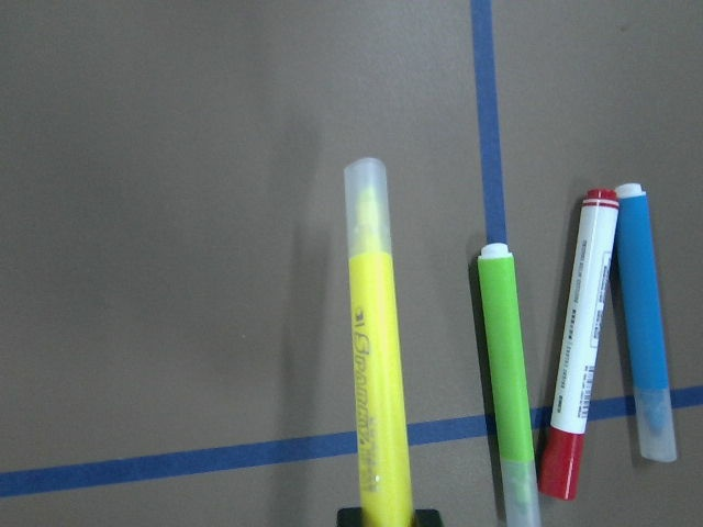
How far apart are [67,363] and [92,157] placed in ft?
0.276

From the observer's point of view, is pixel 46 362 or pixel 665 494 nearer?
pixel 46 362

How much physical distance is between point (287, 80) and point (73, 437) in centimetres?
17.2

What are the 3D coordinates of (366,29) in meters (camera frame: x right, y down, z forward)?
(0.006, -0.104, 0.224)

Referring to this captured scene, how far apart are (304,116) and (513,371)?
14.4 centimetres

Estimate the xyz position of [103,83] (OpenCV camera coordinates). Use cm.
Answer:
(-10.0, -7.4, 20.6)

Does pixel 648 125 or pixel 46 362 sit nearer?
pixel 46 362

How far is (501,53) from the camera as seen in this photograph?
23.5 centimetres

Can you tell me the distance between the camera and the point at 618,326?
0.248 metres

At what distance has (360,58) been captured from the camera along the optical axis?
0.224 meters

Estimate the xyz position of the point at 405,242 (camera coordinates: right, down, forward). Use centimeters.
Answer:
(2.4, -1.1, 22.9)

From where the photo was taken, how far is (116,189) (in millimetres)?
208

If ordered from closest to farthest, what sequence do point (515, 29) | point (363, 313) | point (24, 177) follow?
point (363, 313), point (24, 177), point (515, 29)

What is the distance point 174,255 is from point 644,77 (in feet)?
0.777

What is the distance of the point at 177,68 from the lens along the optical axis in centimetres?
21.1

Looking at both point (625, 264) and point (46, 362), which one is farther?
point (625, 264)

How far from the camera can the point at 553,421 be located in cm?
23.6

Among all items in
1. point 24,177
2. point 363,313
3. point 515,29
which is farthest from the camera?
point 515,29

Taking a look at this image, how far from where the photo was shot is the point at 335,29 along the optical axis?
0.729 ft

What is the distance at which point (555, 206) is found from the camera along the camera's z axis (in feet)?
0.792

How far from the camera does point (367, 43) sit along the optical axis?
225 mm

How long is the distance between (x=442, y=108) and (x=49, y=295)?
18.4 centimetres

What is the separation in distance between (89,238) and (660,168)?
0.868 ft
